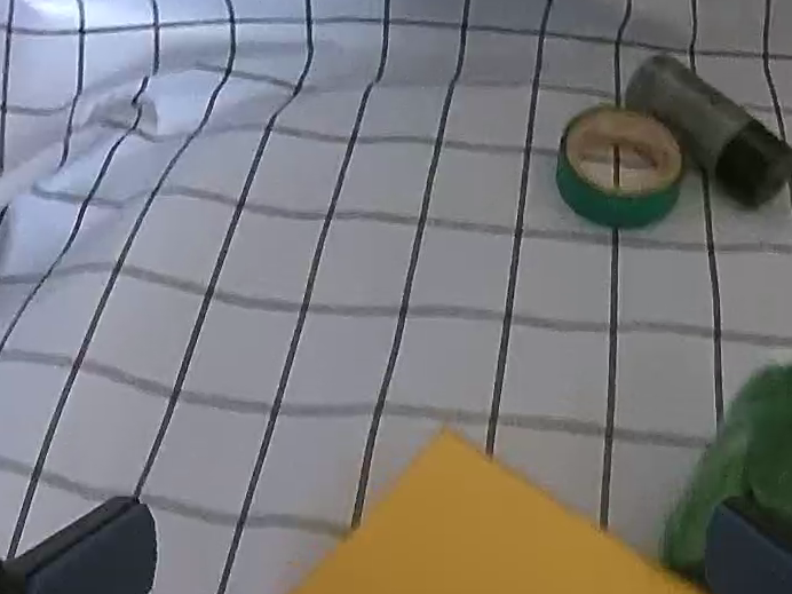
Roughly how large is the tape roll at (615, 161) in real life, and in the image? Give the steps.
True size ≈ 4.4 cm
Edges: (558, 155), (680, 180)
Apparent size = √((680 − 558)² + (180 − 155)²) = 125 px
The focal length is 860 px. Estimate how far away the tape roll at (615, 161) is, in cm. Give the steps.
Distance from the camera = focal length × true size ÷ apparent size = 860 × 4.4 ÷ 125 = 30.3 cm
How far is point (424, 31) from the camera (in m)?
0.357
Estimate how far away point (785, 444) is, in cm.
17.1
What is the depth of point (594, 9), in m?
0.343
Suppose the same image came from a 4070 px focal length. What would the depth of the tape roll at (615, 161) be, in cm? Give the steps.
Distance from the camera = focal length × true size ÷ apparent size = 4070 × 4.4 ÷ 125 = 143.3 cm
